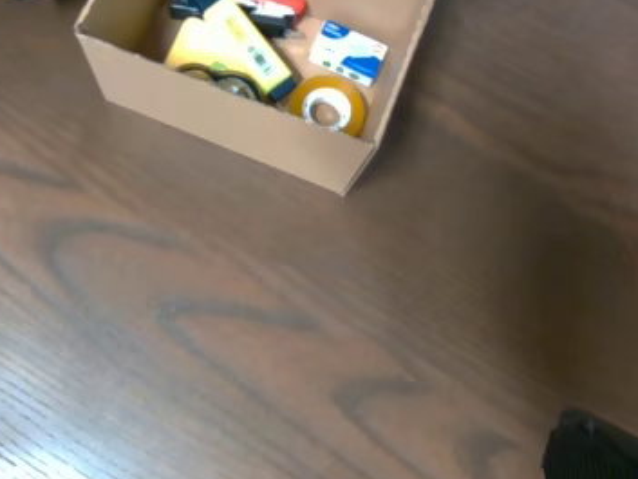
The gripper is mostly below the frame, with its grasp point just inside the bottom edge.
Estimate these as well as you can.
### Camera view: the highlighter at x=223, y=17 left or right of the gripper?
Left.

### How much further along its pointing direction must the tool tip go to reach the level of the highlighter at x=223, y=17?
Around 0.374m.

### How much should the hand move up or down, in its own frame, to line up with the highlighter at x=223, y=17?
Up 0.043m.

